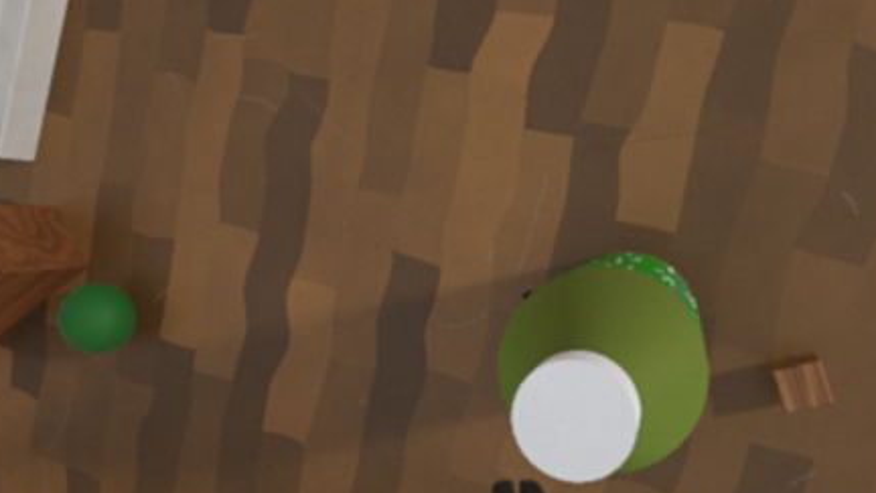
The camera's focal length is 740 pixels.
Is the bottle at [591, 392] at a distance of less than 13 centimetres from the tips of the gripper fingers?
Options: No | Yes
Yes
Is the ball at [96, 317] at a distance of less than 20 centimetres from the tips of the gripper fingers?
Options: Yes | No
No
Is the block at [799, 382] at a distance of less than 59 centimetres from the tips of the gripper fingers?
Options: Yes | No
Yes
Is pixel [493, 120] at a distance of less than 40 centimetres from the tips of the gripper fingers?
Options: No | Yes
Yes
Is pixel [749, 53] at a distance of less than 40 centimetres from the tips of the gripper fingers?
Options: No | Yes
Yes
